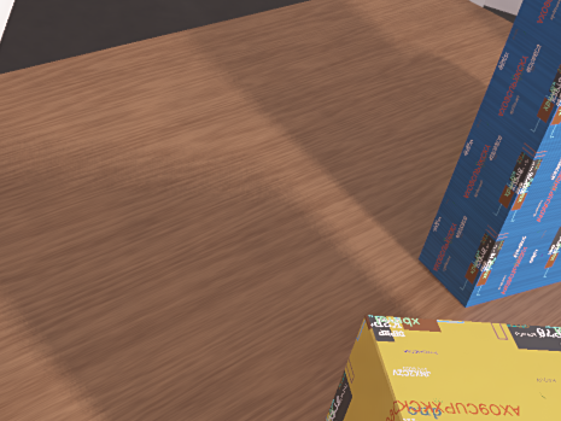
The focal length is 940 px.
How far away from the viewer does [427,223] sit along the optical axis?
0.788 metres

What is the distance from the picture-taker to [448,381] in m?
0.403

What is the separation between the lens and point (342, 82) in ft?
3.134

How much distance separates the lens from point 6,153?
0.733 metres

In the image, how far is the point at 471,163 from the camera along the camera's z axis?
0.680 m

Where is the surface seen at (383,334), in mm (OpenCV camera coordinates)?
(44, 54, 417)

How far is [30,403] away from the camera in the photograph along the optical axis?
0.546 meters

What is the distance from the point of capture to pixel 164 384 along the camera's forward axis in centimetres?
58.3

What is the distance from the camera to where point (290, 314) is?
2.169 feet

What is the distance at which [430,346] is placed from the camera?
418mm
